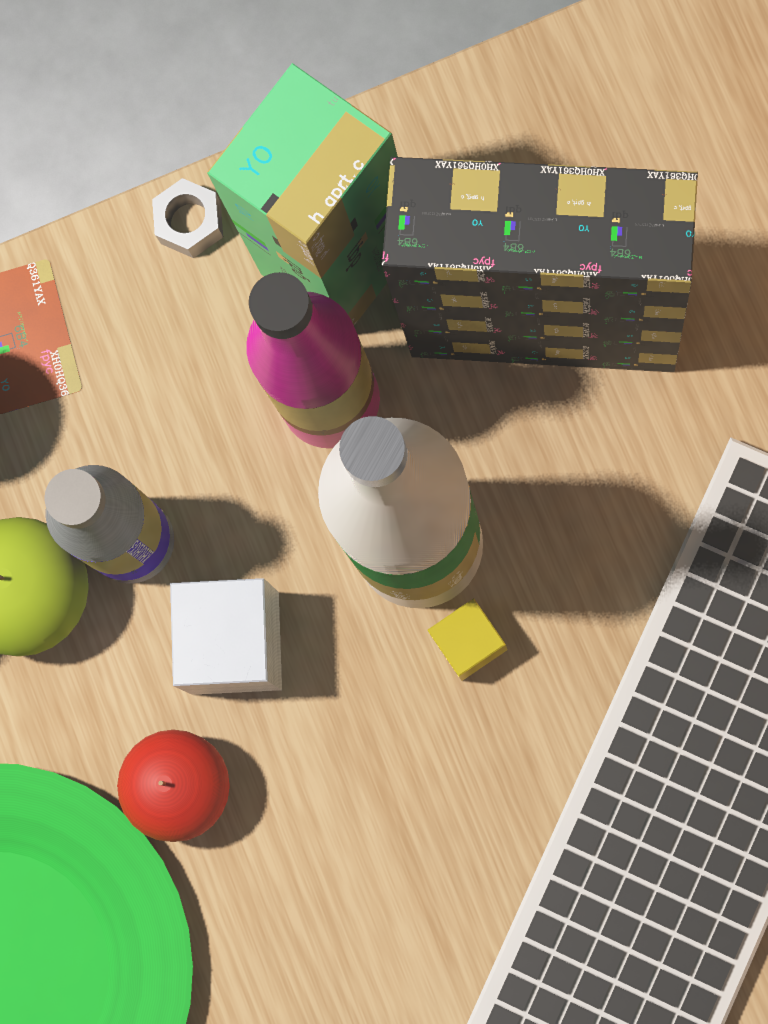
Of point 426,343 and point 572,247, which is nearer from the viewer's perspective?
point 572,247

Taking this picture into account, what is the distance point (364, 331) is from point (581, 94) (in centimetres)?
19.6

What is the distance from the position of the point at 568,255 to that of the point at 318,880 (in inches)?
15.81

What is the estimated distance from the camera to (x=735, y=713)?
126.2cm

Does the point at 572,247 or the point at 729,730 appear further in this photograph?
the point at 729,730

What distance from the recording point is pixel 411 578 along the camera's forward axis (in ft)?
3.846

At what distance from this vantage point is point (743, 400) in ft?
4.281

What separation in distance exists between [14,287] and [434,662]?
345 mm

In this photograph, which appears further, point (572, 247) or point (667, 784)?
point (667, 784)

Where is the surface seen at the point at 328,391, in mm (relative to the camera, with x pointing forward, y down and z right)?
(1185, -64, -30)

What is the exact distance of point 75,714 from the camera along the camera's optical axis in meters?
1.310

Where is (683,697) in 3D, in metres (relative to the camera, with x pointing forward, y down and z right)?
(1.263, 0.106, 0.171)

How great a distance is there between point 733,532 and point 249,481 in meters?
0.287

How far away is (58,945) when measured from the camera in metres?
1.285

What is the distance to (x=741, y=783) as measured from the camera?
125.6 centimetres

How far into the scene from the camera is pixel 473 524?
46.96 inches

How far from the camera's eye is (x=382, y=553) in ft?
3.643
